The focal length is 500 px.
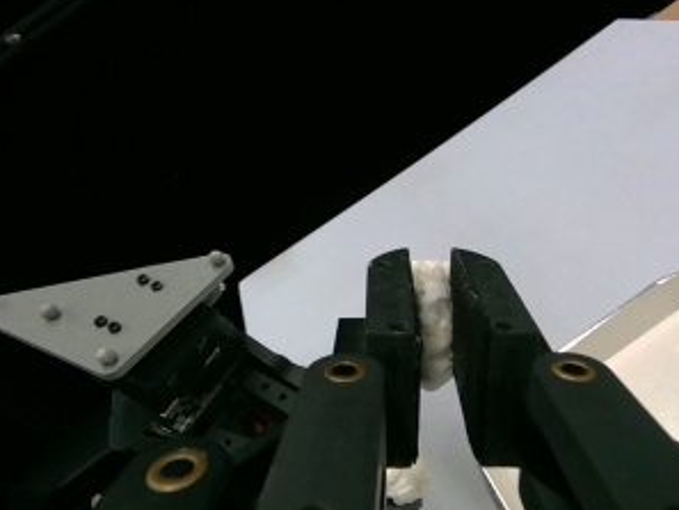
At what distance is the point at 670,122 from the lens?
34.2 cm

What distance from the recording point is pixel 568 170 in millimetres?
372

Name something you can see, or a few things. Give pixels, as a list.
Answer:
- marshmallow (430,319)

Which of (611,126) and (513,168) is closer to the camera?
(611,126)

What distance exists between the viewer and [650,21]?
0.470m

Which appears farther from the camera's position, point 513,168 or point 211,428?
point 513,168

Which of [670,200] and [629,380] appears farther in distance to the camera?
[670,200]

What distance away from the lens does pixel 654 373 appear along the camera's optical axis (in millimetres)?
217

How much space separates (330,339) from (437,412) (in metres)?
0.129

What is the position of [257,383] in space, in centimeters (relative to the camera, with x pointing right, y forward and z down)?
(-3.6, 22.3, 5.7)

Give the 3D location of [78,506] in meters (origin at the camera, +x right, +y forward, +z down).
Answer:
(-0.233, 0.468, 0.227)

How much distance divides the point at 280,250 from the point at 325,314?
868 millimetres

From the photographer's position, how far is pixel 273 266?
0.550 meters

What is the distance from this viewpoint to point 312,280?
47.8 centimetres

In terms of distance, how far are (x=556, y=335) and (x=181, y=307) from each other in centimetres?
19.8

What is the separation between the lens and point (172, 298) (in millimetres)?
188

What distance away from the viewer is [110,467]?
45.6 centimetres

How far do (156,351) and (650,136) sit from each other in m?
0.355
